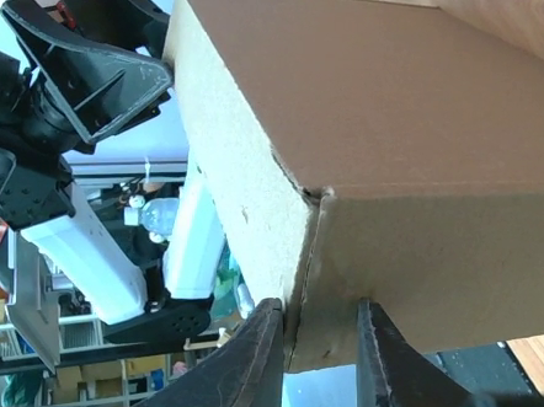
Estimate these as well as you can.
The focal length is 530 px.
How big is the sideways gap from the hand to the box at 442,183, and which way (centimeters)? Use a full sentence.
The lateral offset of the box at 442,183 from the gripper fingertips is 3.8 cm to the right.
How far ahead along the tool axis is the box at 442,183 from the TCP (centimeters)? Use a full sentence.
Only counting the approach direction, the box at 442,183 is forward of the fingertip plane by 1.9 cm.
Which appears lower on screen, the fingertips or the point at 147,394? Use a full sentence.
The point at 147,394 is lower in the image.
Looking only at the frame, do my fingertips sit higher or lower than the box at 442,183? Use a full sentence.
The fingertips are lower in the frame.
